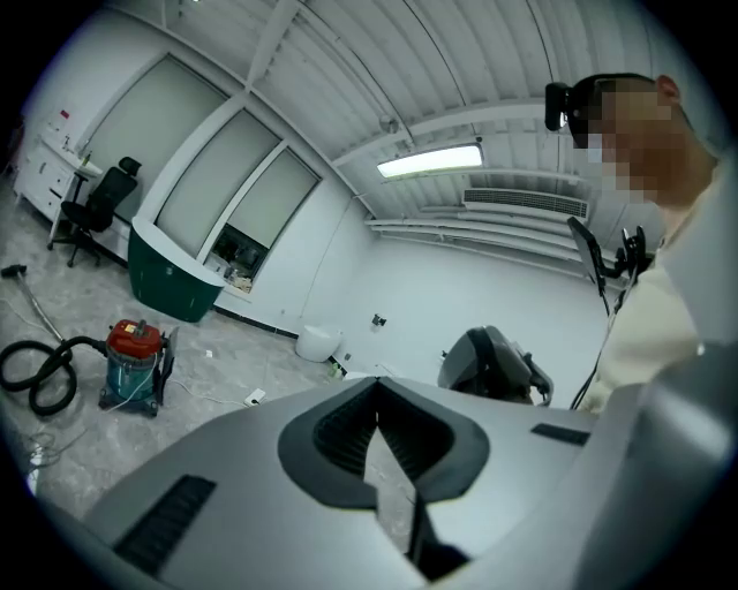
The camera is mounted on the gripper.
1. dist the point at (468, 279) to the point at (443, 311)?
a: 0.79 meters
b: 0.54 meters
b: 0.54 meters
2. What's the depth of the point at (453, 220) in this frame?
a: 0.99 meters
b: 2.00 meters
b: 2.00 meters
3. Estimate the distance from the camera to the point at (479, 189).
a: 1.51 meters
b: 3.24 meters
a: 1.51 meters
